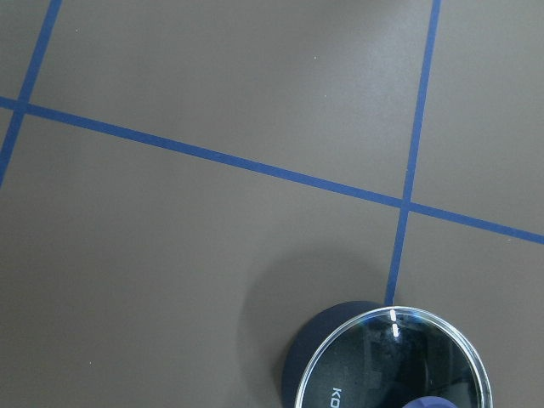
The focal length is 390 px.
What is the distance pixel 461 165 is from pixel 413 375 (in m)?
0.235

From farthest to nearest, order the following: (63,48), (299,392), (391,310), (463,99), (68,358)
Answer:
(463,99)
(63,48)
(68,358)
(391,310)
(299,392)

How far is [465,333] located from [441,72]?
11.63 inches

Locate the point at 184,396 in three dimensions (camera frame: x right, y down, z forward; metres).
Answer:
(-0.083, 0.182, 0.376)

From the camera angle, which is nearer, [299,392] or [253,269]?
[299,392]

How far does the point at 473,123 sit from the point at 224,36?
0.299m

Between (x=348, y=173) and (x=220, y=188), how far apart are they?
138mm

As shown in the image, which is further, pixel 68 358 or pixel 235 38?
pixel 235 38

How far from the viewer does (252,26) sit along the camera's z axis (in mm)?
422

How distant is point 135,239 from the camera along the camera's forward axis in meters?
0.382

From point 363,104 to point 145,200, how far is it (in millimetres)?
253

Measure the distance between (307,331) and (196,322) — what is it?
0.107m

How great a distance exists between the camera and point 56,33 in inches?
15.23

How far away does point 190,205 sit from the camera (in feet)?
1.292

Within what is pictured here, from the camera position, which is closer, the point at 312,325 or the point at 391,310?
the point at 391,310

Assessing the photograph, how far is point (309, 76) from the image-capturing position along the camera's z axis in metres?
0.428

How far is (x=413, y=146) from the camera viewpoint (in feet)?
1.446

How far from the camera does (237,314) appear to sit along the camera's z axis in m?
0.391

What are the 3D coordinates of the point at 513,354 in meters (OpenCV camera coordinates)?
(0.270, 0.167, 0.438)

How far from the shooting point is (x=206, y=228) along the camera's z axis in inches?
15.52

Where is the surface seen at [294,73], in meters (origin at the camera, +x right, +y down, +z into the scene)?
(0.024, -0.142, 0.425)

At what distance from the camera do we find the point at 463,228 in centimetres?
44.2

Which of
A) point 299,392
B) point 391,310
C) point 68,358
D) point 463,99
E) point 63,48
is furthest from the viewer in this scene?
point 463,99
